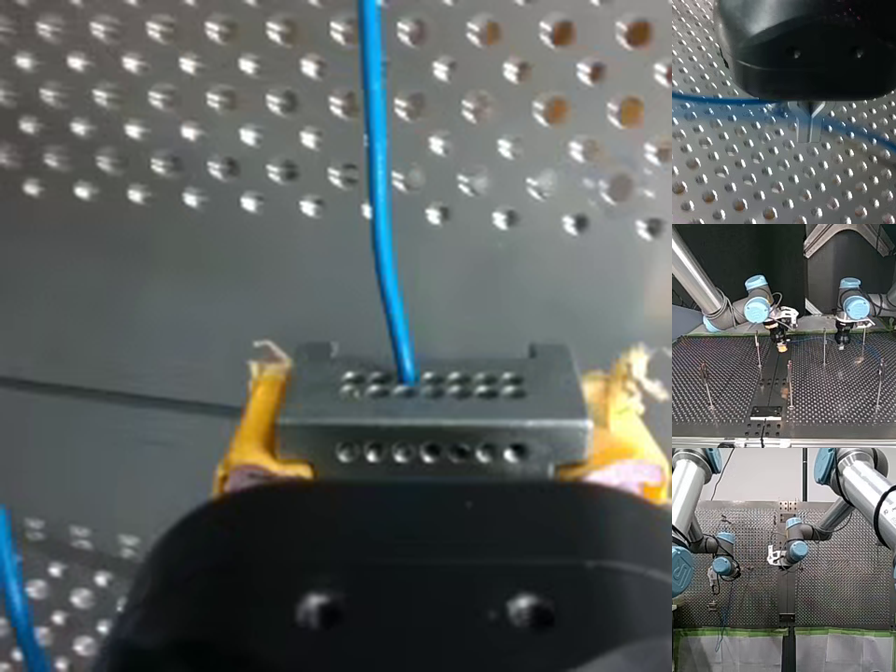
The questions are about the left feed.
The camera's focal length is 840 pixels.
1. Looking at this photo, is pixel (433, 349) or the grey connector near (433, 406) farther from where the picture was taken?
pixel (433, 349)
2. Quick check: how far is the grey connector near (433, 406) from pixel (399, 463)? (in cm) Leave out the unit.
0.9
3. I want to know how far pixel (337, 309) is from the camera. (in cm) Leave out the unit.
26.2
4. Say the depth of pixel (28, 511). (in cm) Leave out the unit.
32.5
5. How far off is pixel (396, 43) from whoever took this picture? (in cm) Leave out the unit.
23.8
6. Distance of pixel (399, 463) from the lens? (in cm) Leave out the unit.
11.3
